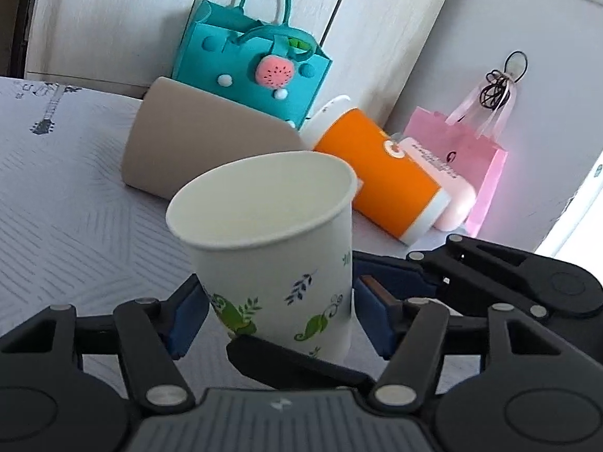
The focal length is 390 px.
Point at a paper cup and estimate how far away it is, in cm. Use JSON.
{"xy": [274, 256], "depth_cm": 10.2}
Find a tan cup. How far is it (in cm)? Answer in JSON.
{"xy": [196, 146], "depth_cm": 22.0}
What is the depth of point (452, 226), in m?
0.377
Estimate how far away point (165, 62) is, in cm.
82.2
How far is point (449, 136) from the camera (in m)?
0.898
